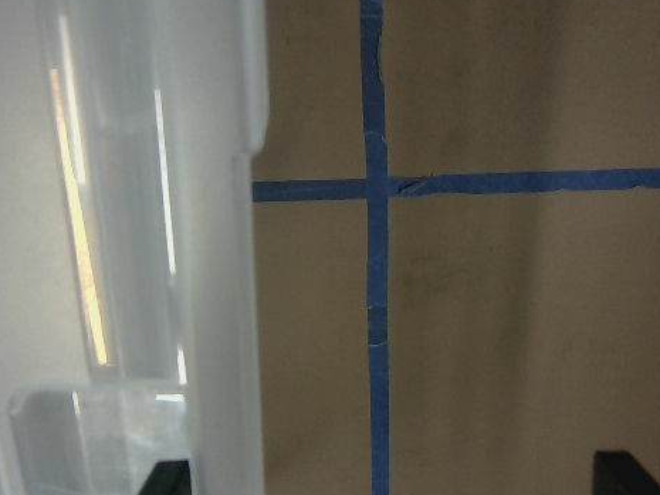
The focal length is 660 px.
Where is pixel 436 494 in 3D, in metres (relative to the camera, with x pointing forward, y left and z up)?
(0.378, -0.061, -0.140)

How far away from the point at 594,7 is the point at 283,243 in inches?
6.84

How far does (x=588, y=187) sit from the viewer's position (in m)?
0.31

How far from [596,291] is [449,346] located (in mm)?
78

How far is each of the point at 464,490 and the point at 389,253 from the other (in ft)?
0.50

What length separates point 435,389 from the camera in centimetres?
35.1

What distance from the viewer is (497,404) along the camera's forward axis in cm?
35.4

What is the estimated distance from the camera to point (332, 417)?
0.36 m

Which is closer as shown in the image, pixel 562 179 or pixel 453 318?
pixel 562 179

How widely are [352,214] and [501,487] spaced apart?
0.603 feet

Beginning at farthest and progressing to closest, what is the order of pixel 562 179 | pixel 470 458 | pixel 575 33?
1. pixel 470 458
2. pixel 562 179
3. pixel 575 33

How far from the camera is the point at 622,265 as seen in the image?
1.054ft

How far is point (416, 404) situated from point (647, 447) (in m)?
0.13

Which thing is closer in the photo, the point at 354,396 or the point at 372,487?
the point at 354,396

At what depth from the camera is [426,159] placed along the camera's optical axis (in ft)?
1.00

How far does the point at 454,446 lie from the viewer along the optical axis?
0.36m

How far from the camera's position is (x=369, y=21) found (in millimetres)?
282

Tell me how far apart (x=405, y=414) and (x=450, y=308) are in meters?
0.07

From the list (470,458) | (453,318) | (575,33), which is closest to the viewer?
(575,33)

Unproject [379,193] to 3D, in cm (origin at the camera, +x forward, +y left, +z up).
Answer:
(31.1, -2.3, 2.6)

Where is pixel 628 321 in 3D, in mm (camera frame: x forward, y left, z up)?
(333, -151, -37)

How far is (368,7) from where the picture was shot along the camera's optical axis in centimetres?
27.9

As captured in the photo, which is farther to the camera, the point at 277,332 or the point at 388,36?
the point at 277,332
